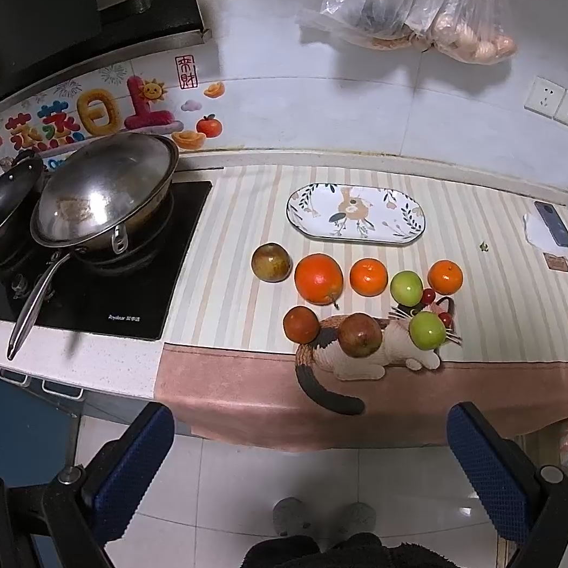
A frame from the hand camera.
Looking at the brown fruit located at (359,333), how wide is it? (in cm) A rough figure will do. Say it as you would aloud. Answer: Seven centimetres.
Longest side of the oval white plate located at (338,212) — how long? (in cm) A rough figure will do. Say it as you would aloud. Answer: Twenty-nine centimetres.
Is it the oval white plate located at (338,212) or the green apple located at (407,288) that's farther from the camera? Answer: The oval white plate.
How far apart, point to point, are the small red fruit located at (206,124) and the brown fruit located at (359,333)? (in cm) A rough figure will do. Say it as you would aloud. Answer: Fifty-nine centimetres.
